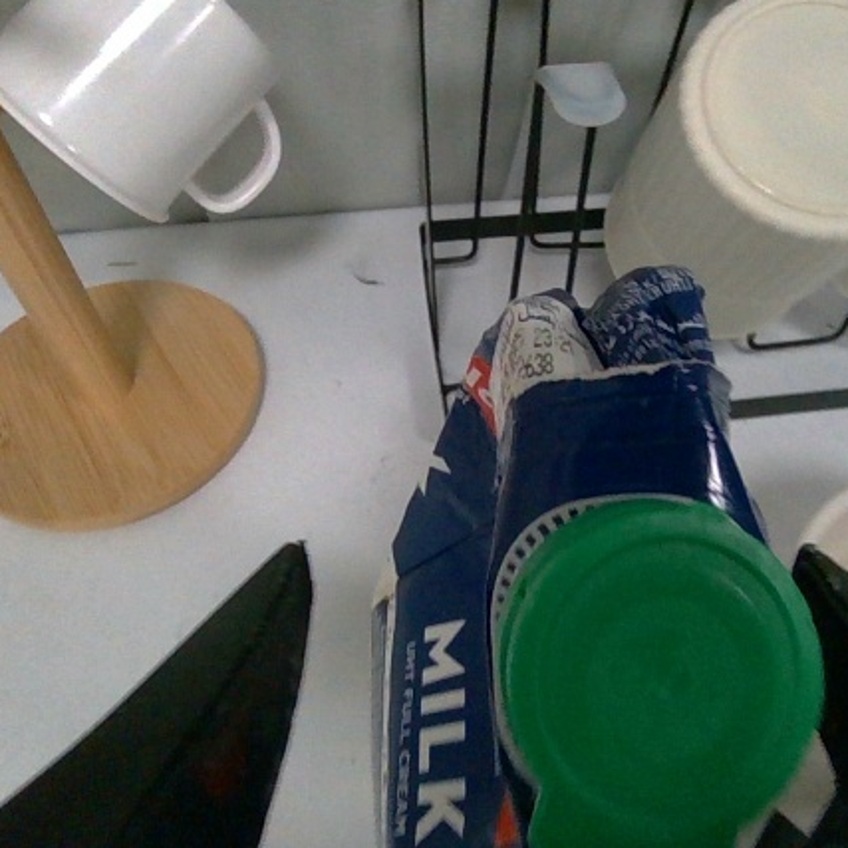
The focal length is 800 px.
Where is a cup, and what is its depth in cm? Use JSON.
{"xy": [130, 68], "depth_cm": 22.6}
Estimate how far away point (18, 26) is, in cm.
22.7
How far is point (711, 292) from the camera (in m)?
0.250
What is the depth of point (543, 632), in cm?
6.7
